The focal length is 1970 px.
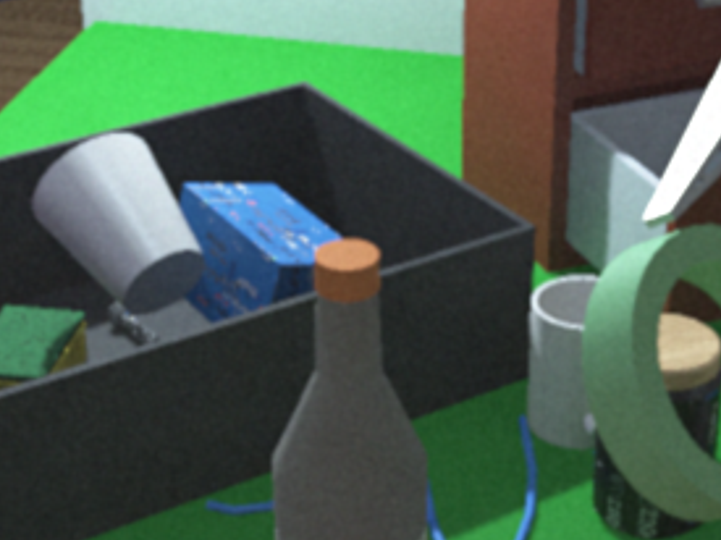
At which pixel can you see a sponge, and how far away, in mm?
(27, 347), 1354 mm

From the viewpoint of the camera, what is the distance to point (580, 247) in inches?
59.72

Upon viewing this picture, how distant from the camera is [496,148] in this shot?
5.138 feet

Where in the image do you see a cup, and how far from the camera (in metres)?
[121,221], 1.307 metres

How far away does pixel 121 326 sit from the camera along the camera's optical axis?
4.760 feet

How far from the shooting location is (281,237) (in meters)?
1.313

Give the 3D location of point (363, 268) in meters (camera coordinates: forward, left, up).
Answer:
(0.902, -0.001, 0.001)

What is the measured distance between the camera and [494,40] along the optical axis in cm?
153.1

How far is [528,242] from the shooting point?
1.333 metres

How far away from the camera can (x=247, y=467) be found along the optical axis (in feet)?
4.187

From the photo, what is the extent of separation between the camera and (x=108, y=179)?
131.9cm
